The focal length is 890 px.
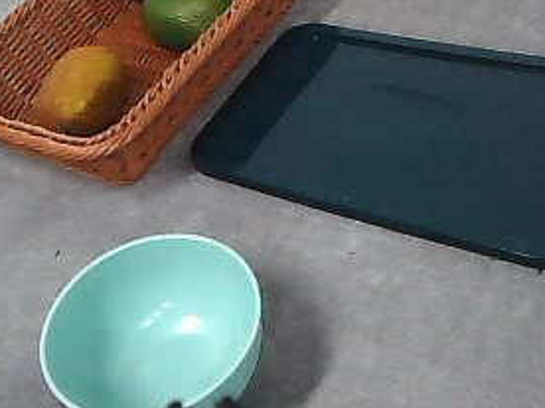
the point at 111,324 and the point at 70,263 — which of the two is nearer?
the point at 111,324

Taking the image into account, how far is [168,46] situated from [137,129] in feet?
0.457

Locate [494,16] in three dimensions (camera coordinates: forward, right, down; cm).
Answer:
(65.0, 15.6, -13.3)

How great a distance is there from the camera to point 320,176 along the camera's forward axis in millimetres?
573

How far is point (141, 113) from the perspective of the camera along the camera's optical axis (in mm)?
561

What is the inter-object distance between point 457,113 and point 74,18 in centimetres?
32.2

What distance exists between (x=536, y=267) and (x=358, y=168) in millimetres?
129

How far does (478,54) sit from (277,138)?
147 mm

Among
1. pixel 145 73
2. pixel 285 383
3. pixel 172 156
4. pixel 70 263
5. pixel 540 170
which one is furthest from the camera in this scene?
pixel 145 73

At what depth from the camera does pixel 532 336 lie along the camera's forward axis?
46.6cm

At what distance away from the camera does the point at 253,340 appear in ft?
1.390

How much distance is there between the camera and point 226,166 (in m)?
0.599

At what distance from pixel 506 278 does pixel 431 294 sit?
40 millimetres

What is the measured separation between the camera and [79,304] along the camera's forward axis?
0.466 meters

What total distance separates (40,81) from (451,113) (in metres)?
0.320

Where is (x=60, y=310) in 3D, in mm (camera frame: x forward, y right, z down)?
(457, -111, 56)

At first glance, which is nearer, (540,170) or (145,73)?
(540,170)

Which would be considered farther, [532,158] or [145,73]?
[145,73]

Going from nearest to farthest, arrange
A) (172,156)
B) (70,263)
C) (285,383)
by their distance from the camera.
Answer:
1. (285,383)
2. (70,263)
3. (172,156)

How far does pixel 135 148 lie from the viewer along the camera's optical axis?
0.577 meters

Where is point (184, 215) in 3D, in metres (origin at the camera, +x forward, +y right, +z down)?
(0.581, -0.058, 0.008)

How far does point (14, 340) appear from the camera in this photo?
53.9cm

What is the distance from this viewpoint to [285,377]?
1.572ft
